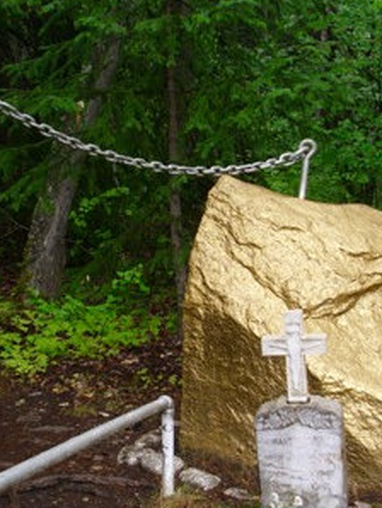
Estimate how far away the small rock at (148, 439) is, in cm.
596.1
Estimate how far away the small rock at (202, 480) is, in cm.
515.2
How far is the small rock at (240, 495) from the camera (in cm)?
501.2
